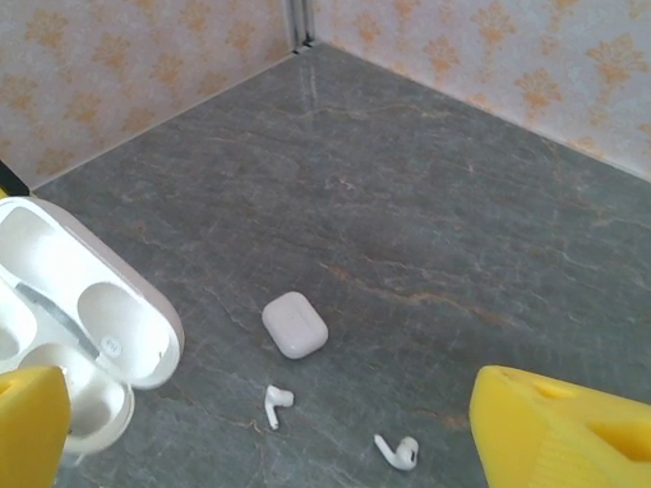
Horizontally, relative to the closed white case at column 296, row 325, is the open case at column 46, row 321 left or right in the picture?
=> Left
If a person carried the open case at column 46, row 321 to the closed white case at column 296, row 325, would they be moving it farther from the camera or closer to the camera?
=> Farther
